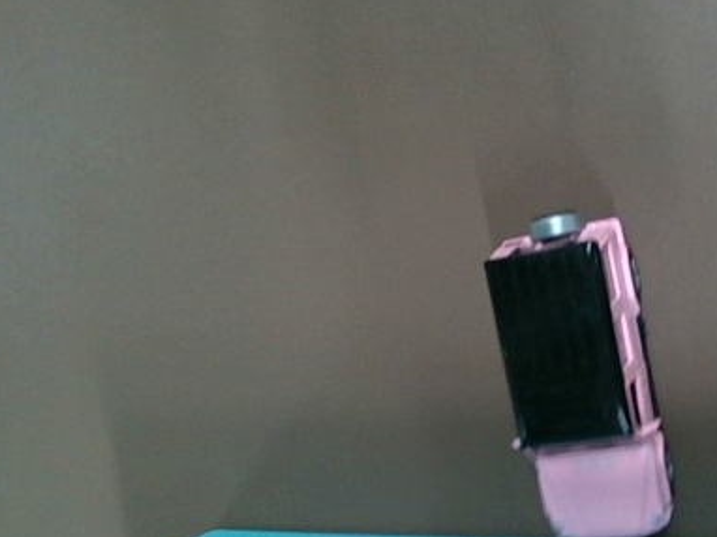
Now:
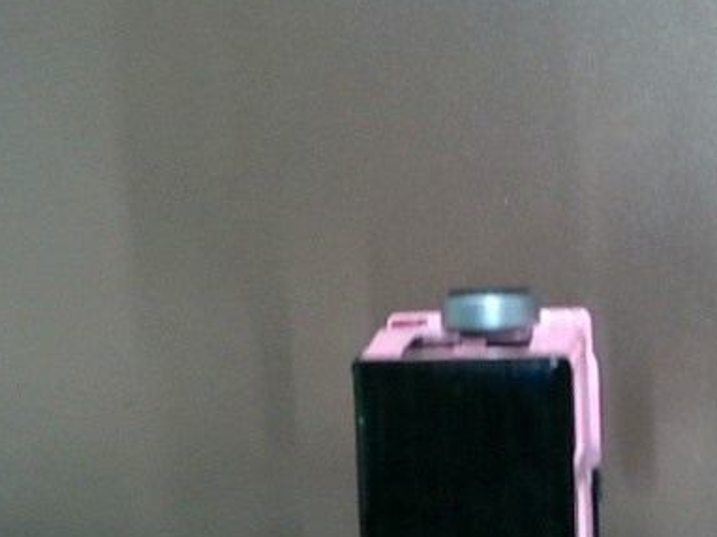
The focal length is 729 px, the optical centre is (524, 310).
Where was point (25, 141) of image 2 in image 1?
[277, 179]
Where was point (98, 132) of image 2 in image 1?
[317, 167]
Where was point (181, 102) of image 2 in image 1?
[361, 142]
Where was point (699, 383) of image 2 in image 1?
[693, 266]
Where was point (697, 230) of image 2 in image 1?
[679, 170]
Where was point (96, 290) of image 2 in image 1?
[328, 261]
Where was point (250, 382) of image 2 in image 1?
[423, 303]
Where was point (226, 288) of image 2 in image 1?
[401, 248]
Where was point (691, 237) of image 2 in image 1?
[676, 175]
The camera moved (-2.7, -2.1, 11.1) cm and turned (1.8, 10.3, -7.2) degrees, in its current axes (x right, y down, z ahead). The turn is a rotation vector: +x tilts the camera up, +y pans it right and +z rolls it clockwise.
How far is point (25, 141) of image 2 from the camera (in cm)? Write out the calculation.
Match in image 1: (277, 179)
Lens distortion: too large to triangulate
Depth ≈ 18.8 cm
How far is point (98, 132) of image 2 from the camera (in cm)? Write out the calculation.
Match in image 1: (317, 167)
Lens distortion: small
With the camera's turn undone = (317, 167) rotated by (-1.8, -10.3, 7.2) degrees = (188, 147)
Shift in x = 188 - 98 = 90 px
Pixels from centre = 188 - 524 = -336 px
Depth = (focal length × move right - pixels from centre × move ahead) / shift = (729 × (-2.7) - (-336) × 11.1) / 90 = (-1968.3 - (-3729.6)) / 90 = 1761.3 / 90 = 19.6 cm
